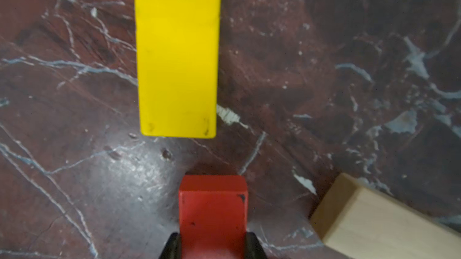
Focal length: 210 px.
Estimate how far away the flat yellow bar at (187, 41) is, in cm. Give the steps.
True size ≈ 2.9 cm
Edge pixels: (136, 41), (218, 41)
Size in the image = 218 - 136 = 82 px
Distance = focal length · true size / size in the image = 210 · 2.9 / 82 = 7.4 cm
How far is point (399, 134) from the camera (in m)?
0.10
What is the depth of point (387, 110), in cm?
9.2
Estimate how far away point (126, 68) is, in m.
0.09
